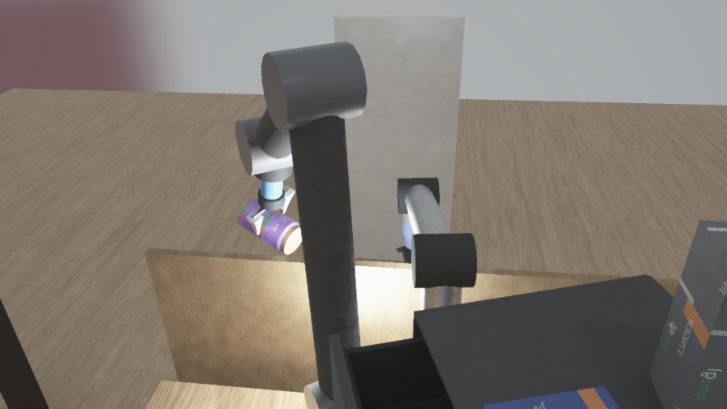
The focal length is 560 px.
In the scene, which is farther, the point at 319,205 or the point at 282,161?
the point at 282,161

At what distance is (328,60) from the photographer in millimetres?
757

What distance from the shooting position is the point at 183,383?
1287mm

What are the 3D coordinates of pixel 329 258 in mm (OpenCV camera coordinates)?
(-53, 85, 880)

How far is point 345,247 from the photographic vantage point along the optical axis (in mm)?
885

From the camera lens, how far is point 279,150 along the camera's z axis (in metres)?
1.00

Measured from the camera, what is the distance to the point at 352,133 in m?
2.58

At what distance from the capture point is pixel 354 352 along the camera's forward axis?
0.64 m

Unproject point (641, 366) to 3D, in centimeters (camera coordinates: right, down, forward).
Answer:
(28.7, 16.7, 57.5)

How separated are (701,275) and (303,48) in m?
0.56

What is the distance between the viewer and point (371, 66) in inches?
94.78

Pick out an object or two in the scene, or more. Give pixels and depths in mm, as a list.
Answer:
- jar [272, 227]: 1230 mm

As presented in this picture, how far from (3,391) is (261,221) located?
142.5 cm

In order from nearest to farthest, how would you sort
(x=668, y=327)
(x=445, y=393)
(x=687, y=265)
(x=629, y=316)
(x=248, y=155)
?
(x=687, y=265) < (x=668, y=327) < (x=629, y=316) < (x=445, y=393) < (x=248, y=155)

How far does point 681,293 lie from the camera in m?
0.50

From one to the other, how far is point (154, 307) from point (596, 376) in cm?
241.1

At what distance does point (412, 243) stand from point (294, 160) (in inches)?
9.71
